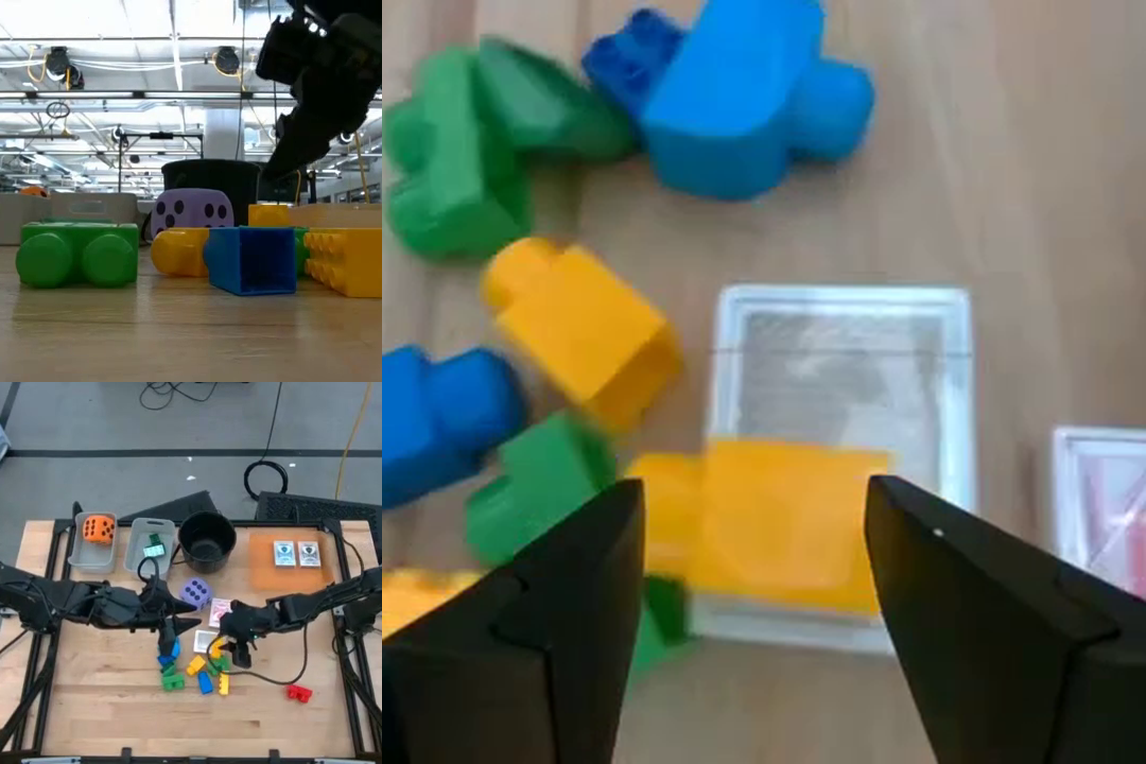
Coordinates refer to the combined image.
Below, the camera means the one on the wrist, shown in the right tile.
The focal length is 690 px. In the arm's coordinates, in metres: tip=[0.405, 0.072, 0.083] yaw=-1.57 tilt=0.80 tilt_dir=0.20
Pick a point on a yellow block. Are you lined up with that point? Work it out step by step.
Yellow block: at (771, 520)
Where the gripper would land, going straight down: (769, 538)
Gap right in the image ≈ 0.000 m
Gap up in the image ≈ 0.004 m
Image right, in the arm's axes = (cos(yaw), sin(yaw)) = (cos(-1.57), sin(-1.57)) = (0.001, -1.000)
Image up, in the arm's axes = (-sin(yaw), cos(yaw)) = (1.000, 0.001)
Move = gap right × image right + gap up × image up = 0.000 × (0.001, -1.000) + 0.004 × (1.000, 0.001) = (0.004, 0.000) m
New position = tip + move = (0.405, 0.072) + (0.004, 0.000) = (0.409, 0.072) m
Distance to move = √(0.004² + 0.000²) = 0.004 m
Lined up (within 0.02 m)? 0.004 < 0.02, so yes
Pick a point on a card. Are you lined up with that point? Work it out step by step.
Card: at (843, 372)
Where the gripper would land, going straight down: (769, 538)
Gap right in the image ≈ 0.018 m
Gap up in the image ≈ 0.048 m
Image right, in the arm's axes = (cos(yaw), sin(yaw)) = (cos(-1.57), sin(-1.57)) = (0.001, -1.000)
Image up, in the arm's axes = (-sin(yaw), cos(yaw)) = (1.000, 0.001)
Move = gap right × image right + gap up × image up = 0.018 × (0.001, -1.000) + 0.048 × (1.000, 0.001) = (0.048, -0.018) m
New position = tip + move = (0.405, 0.072) + (0.048, -0.018) = (0.453, 0.054) m
Distance to move = √(0.048² + (-0.018)²) = 0.051 m
Lined up (within 0.02 m)? 0.051 ≥ 0.02, so no
